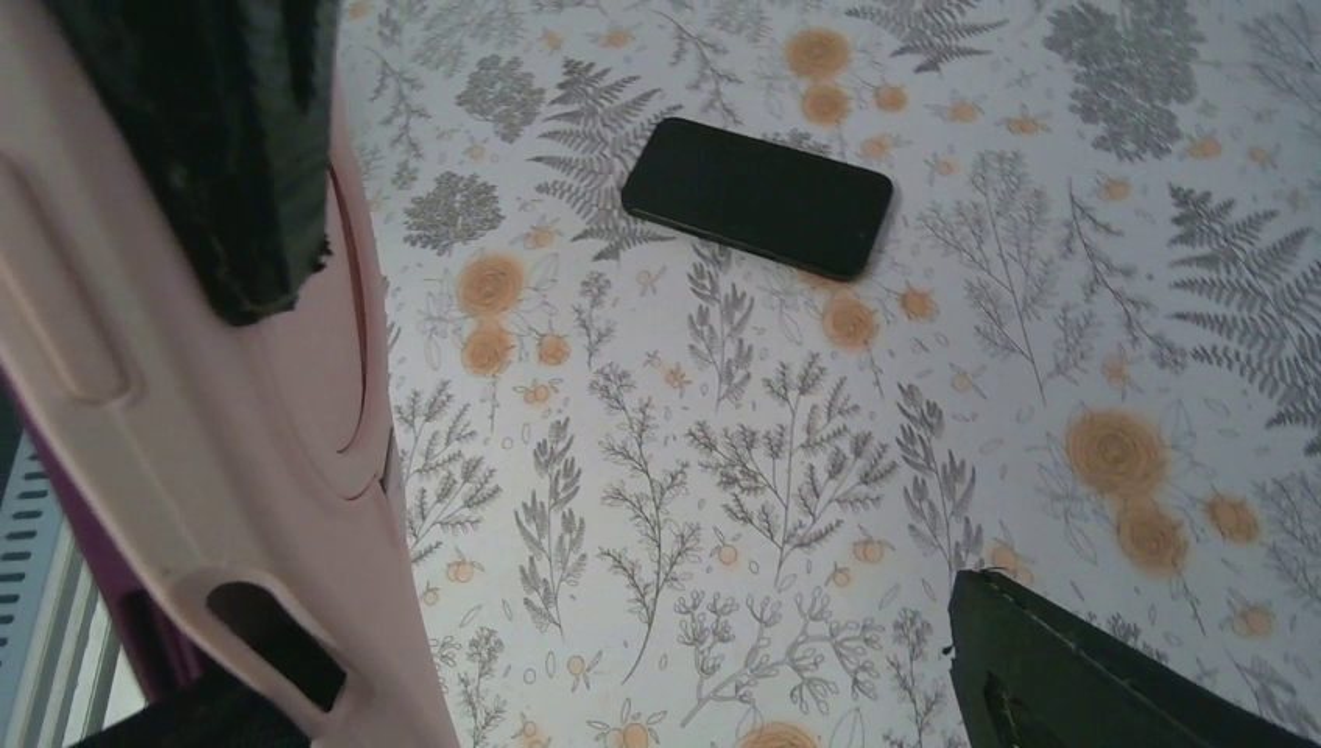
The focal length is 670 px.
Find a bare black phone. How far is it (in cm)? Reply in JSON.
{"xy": [759, 195], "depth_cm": 38.4}
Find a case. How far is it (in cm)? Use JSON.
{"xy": [187, 452], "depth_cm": 5.1}
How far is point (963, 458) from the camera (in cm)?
33.1
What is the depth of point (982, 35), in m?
0.413
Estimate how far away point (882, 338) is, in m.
0.356
